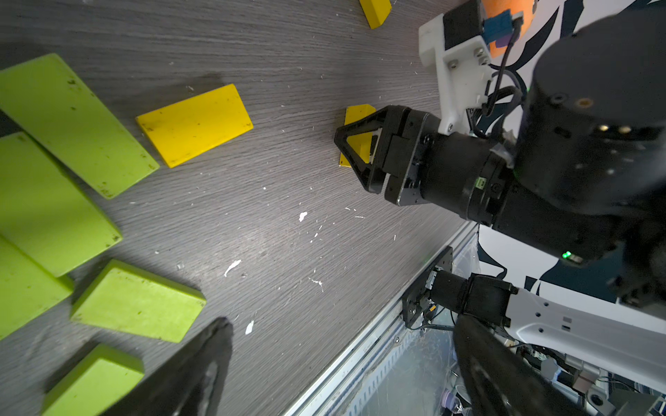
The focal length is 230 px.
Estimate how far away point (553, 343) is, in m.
0.30
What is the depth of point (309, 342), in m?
0.27
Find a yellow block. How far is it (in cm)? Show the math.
Position in the image: (202, 122)
Edges: (153, 143), (241, 102)
Size in pixels = sqrt((241 - 153)^2 + (143 - 102)^2) = 97 px
True size ≈ 5.9 cm
Distance from the camera = focal length * true size / size in pixels = 230 * 5.9 / 97 = 14.0 cm
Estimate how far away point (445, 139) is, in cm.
17.0
